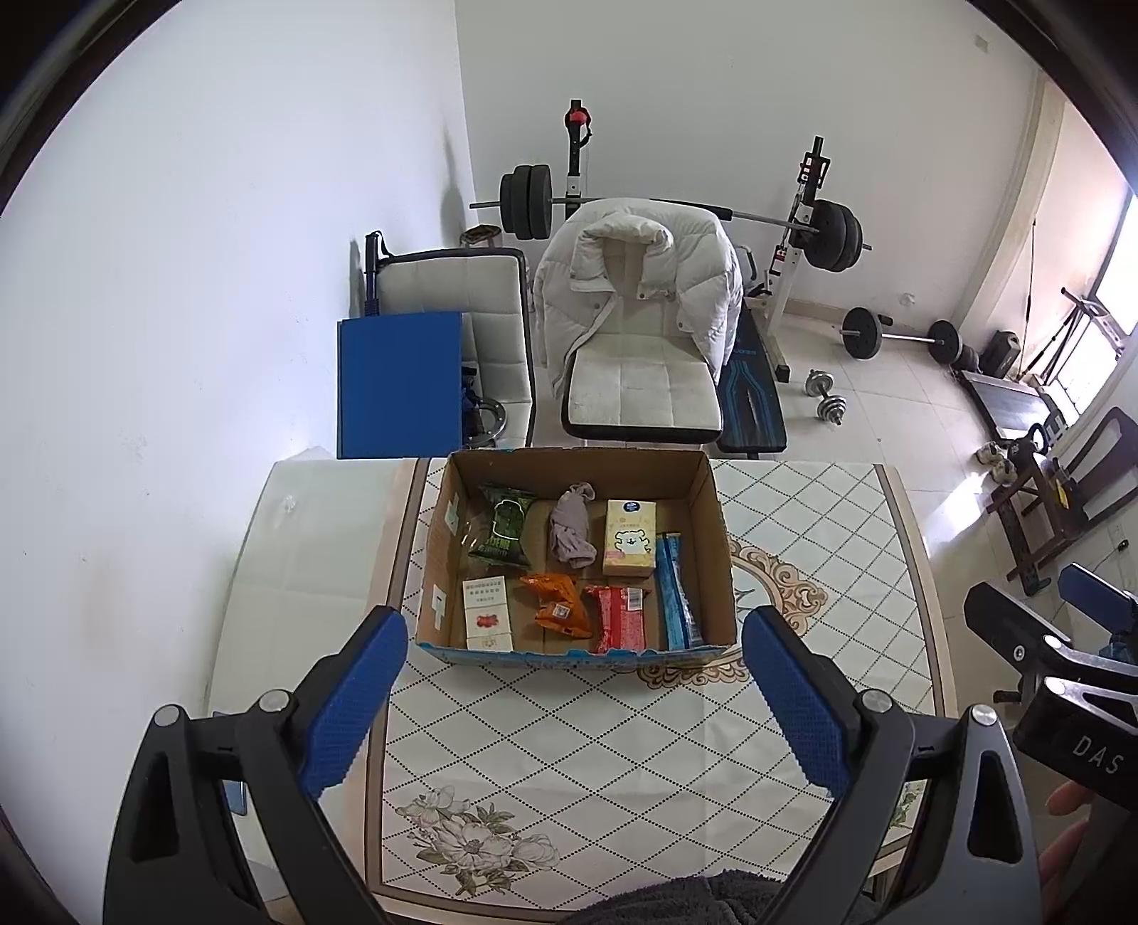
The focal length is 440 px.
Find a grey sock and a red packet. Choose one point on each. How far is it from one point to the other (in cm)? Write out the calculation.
Grey sock: pixel (573, 527), depth ≈ 56.7 cm
Red packet: pixel (621, 620), depth ≈ 50.2 cm
Gap in the image plane ≈ 12.0 cm
Depth gap = 56.7 − 50.2 = 6.5 cm
Distance = √(gap in the image plane² + depth gap²) = √(12.0² + 6.5²) = 13.6 cm
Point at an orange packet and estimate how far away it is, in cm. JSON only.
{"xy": [559, 605], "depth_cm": 49.5}
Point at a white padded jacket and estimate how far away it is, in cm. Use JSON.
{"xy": [646, 288], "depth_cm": 117.7}
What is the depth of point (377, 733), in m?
0.45
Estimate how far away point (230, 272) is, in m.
0.50
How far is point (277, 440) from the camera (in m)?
0.70
